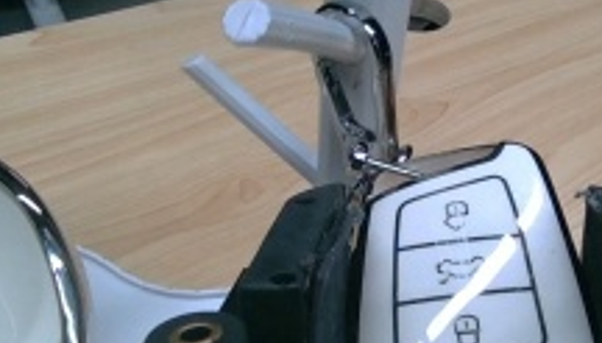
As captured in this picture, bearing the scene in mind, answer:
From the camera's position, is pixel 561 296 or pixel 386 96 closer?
pixel 561 296

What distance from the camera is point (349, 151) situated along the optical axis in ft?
0.472

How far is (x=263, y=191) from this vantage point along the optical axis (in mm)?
293

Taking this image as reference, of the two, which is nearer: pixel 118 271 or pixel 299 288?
pixel 299 288

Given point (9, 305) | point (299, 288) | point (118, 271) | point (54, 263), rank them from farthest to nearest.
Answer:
point (118, 271), point (9, 305), point (54, 263), point (299, 288)

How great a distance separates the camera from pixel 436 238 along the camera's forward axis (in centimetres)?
9.9

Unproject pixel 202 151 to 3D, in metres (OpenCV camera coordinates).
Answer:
(-0.047, -0.009, 0.312)

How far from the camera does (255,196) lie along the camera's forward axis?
0.290 meters

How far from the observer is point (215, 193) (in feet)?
0.955

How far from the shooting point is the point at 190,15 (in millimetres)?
401

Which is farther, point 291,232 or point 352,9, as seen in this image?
point 352,9

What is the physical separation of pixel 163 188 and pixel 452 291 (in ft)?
0.725

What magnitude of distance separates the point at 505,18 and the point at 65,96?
28.0 cm

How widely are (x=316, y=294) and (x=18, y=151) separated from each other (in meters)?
0.271

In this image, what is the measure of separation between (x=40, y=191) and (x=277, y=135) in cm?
16.0

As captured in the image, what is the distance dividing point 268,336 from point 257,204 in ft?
0.697

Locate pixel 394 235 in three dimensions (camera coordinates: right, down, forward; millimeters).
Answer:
(16, 11, 104)

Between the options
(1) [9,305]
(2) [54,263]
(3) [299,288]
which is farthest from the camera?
(1) [9,305]

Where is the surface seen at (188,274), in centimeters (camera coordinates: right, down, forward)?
(-4.5, 4.3, 25.8)

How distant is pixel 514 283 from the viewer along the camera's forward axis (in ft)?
0.292

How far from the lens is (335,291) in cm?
8.9

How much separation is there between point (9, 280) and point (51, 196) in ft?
0.315

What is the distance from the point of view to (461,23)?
15.80 inches
